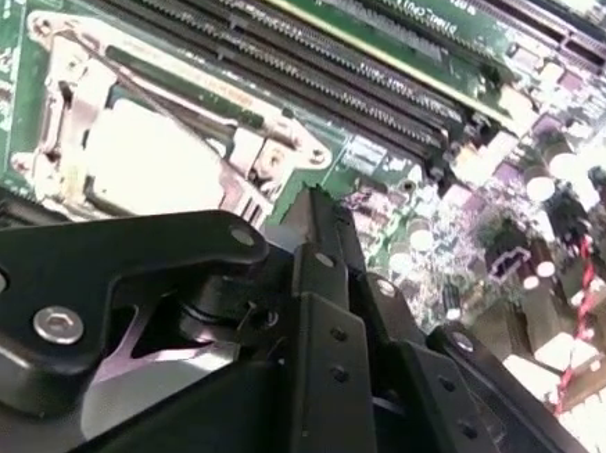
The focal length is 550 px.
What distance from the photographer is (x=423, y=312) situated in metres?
0.22

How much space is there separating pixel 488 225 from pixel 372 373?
0.11 meters

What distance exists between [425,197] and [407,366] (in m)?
0.10

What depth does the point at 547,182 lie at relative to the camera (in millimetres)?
171

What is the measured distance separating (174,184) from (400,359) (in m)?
0.12

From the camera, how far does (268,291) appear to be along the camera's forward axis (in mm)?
112

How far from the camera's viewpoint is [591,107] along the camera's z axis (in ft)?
0.54

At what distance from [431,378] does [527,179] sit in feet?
0.34

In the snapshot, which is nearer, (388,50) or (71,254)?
(71,254)

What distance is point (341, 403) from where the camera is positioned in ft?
0.25

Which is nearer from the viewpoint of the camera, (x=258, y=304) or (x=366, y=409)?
(x=366, y=409)

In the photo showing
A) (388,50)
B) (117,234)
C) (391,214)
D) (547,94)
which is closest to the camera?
(117,234)

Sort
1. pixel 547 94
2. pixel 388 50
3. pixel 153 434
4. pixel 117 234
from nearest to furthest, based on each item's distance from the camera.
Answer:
1. pixel 153 434
2. pixel 117 234
3. pixel 388 50
4. pixel 547 94

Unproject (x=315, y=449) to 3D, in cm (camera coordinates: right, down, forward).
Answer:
(0.2, 2.7, 6.5)

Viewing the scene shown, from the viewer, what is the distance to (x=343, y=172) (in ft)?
0.61

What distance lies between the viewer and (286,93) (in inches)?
6.64

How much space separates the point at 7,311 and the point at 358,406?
4.9cm

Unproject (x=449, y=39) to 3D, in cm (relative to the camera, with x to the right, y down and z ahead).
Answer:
(4.0, -5.1, 15.6)

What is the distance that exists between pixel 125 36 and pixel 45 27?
0.087ft

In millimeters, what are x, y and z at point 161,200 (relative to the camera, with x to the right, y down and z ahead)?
(-50, -9, 194)

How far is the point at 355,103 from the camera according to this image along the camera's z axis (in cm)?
17.0

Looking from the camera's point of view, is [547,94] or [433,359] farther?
[547,94]

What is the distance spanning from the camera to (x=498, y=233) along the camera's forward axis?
0.20m
